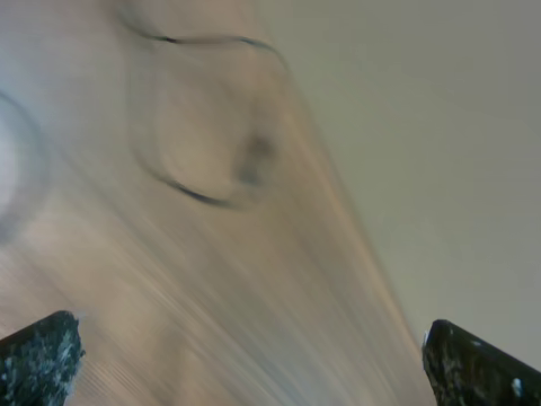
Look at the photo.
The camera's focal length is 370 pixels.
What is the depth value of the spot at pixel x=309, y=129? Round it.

approximately 45 cm

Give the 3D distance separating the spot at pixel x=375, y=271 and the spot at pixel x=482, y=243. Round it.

approximately 15 cm

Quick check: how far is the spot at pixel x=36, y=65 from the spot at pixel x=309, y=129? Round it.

approximately 29 cm

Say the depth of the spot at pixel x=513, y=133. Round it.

approximately 34 cm

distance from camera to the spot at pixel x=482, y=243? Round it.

approximately 43 cm

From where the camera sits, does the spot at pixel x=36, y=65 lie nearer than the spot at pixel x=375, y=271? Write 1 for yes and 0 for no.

1

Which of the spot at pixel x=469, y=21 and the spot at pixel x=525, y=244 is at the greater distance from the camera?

the spot at pixel x=525, y=244

